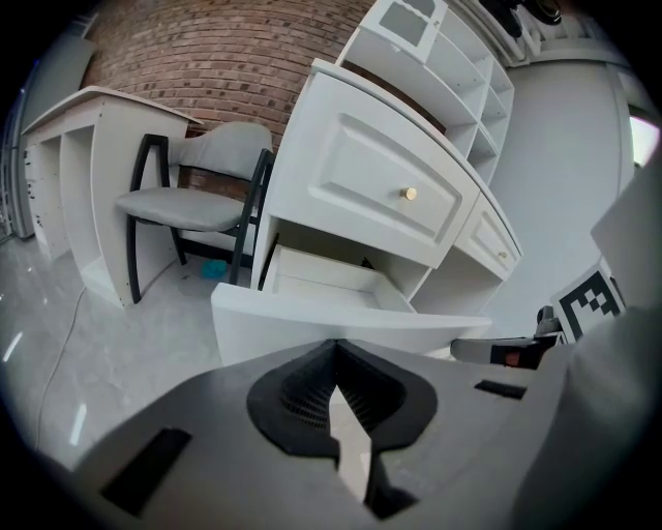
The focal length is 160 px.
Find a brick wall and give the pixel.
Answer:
(206, 52)

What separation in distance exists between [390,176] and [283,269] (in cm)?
31.1

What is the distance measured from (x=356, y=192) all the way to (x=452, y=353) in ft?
0.858

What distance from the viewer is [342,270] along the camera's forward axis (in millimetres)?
420

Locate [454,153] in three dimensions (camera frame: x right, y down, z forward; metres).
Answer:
(0.222, -0.200, 0.206)

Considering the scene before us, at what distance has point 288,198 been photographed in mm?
207

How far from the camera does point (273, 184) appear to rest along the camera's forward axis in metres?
0.196

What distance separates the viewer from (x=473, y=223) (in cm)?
29.7

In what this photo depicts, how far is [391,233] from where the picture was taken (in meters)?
0.267

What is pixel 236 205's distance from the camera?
1.517 ft

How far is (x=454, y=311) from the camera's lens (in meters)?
0.743

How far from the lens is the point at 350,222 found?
24.3 centimetres

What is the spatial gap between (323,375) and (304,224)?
0.649 feet

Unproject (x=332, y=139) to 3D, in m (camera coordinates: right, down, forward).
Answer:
(0.000, -0.169, 0.180)

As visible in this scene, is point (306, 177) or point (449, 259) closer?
point (306, 177)

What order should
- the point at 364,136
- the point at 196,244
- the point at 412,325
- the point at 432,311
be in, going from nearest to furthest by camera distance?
the point at 412,325 < the point at 364,136 < the point at 196,244 < the point at 432,311

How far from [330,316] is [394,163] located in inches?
9.33

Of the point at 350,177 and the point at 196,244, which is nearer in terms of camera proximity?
the point at 350,177
